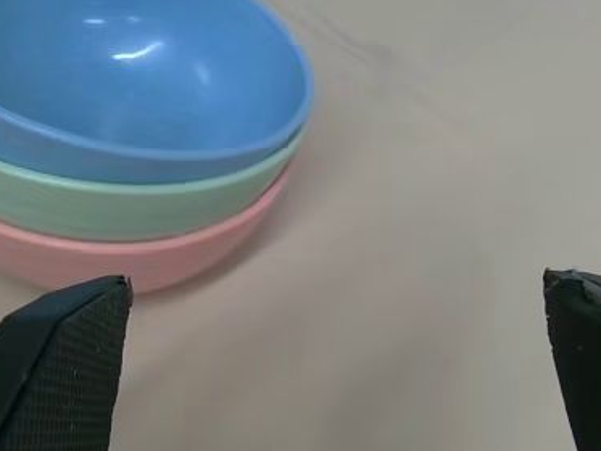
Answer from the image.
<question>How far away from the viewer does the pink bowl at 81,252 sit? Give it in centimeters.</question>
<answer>18.5 cm</answer>
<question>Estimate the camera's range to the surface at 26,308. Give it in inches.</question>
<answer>3.2 in</answer>
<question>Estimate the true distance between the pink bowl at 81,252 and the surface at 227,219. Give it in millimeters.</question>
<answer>47 mm</answer>
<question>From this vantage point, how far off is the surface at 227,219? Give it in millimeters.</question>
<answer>207 mm</answer>
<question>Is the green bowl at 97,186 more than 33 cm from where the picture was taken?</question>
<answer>no</answer>
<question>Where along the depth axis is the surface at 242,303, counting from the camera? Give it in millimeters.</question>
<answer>243 mm</answer>
